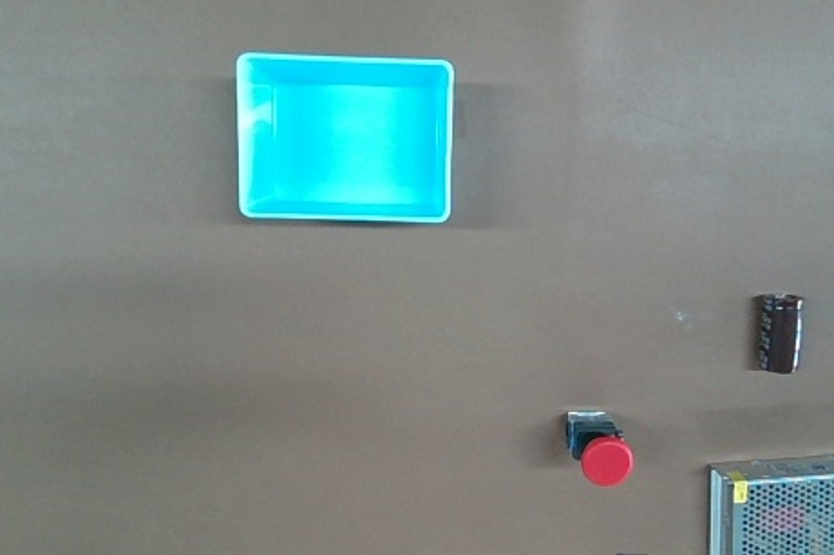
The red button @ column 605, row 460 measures 38 mm across.
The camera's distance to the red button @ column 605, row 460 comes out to 516 mm.
